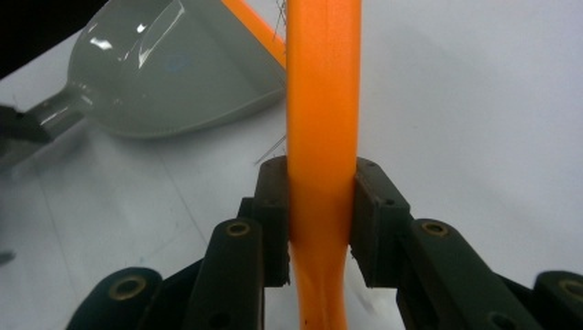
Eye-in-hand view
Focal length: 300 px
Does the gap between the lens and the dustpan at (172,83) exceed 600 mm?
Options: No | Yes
No
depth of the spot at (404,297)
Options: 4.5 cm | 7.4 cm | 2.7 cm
7.4 cm
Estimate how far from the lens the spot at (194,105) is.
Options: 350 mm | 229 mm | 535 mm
229 mm
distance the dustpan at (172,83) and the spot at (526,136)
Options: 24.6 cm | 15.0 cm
24.6 cm
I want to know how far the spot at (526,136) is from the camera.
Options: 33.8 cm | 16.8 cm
16.8 cm
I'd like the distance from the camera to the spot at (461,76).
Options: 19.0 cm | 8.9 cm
19.0 cm
